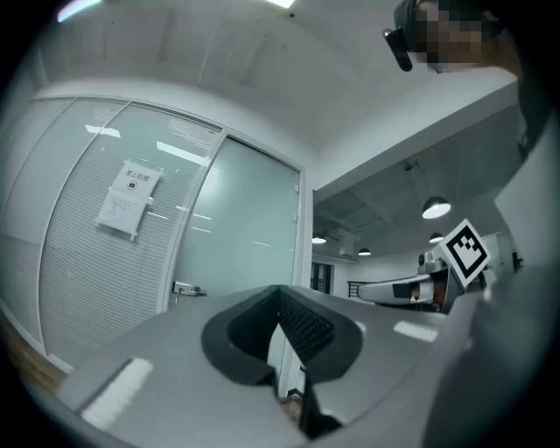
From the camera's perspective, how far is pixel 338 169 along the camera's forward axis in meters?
1.123

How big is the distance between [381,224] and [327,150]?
3.891 metres

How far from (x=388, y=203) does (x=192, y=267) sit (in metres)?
4.279

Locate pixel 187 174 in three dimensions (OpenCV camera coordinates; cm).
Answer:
(-60.6, -31.8, 74.5)

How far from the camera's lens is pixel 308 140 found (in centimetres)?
154.2

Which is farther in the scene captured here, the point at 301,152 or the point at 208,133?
the point at 301,152

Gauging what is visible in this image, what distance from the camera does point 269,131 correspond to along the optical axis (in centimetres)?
121.0

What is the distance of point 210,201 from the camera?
0.816 m

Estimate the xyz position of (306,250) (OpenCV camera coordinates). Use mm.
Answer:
(221, 229, 1046)

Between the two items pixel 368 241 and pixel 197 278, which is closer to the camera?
pixel 197 278

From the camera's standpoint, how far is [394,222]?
3.710m

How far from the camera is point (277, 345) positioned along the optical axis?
2.463 ft

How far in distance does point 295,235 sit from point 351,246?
310.7 centimetres

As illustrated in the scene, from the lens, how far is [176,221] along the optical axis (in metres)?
0.652

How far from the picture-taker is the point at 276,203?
42.60 inches

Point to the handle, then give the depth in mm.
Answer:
[188, 289], 617 mm

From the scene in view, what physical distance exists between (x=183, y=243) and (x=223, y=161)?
66.9cm
